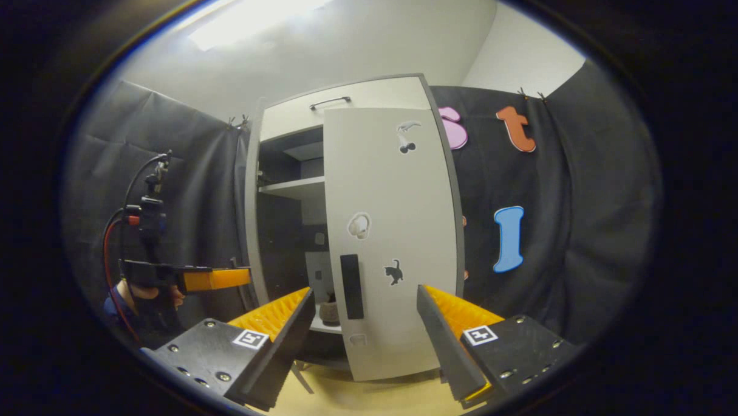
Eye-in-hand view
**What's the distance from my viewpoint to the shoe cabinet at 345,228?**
36.0 cm

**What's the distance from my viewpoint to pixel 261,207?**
49.8 cm

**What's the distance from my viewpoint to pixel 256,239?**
44.5 cm

